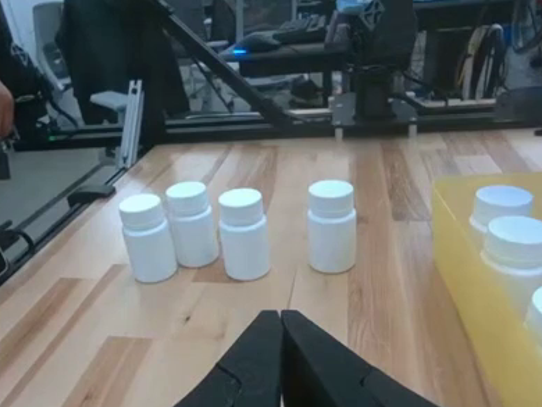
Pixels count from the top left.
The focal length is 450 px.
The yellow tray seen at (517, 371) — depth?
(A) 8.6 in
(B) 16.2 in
(A)
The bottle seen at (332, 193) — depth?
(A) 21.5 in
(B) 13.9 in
(B)
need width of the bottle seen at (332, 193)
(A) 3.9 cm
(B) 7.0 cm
(A)
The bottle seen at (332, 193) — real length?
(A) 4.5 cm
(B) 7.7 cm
(B)
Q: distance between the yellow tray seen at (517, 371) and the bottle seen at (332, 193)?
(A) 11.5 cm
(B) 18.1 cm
(B)
